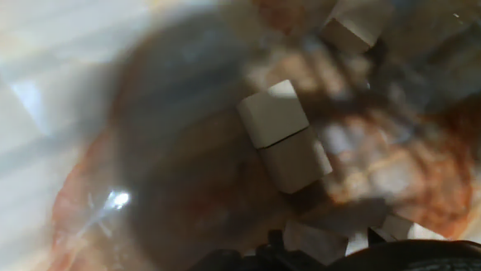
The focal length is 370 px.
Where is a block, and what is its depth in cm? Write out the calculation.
Location: (271, 110)
Edge pixels: (245, 127), (299, 103)
Size in pixels = √((299 - 245)² + (127 - 103)²) = 59 px
True size ≈ 3.6 cm
Distance = focal length · true size / size in pixels = 370 · 3.6 / 59 = 22.6 cm
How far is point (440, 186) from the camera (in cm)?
27.0
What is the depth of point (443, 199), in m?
0.270
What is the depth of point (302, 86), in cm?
24.8
